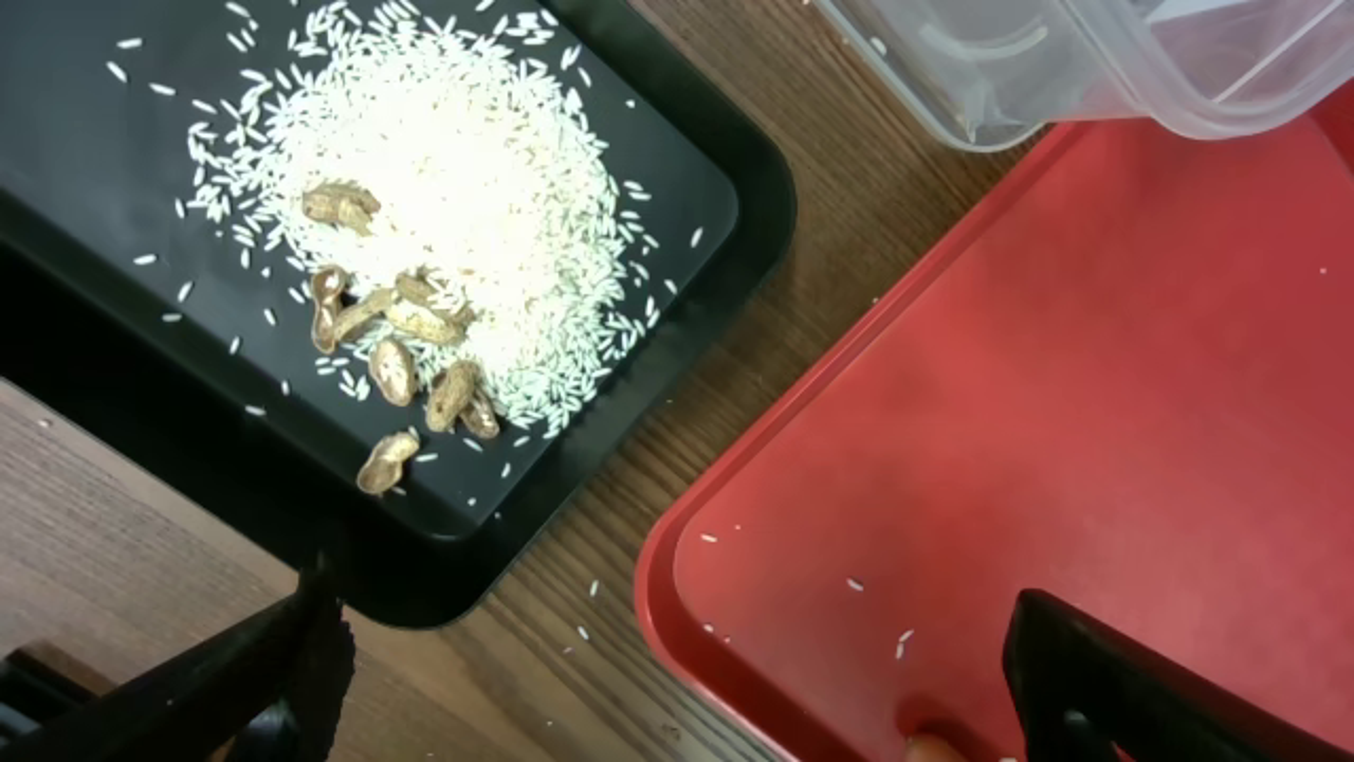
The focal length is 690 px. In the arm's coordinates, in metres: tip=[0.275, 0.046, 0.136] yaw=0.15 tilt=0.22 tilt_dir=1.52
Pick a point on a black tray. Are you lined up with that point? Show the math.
Black tray: pixel (149, 384)
Where the gripper would land: (657, 395)
Offset right in the picture ≈ -0.164 m
Offset up in the picture ≈ 0.000 m
Picture right, in the arm's axes = (cos(yaw), sin(yaw)) = (cos(0.15), sin(0.15)) = (0.989, 0.149)
Picture up, in the arm's axes = (-sin(yaw), cos(yaw)) = (-0.149, 0.989)
Move = offset right * picture right + offset up * picture up = -0.164 * (0.989, 0.149) + 0.000 * (-0.149, 0.989) = (-0.162, -0.024) m
Goal = tip + move = (0.275, 0.046) + (-0.162, -0.024) = (0.113, 0.022) m
Distance to move = sqrt((-0.162)^2 + (-0.024)^2) = 0.164 m
Lined up (within 0.02 m)? 0.164 >= 0.02, so no
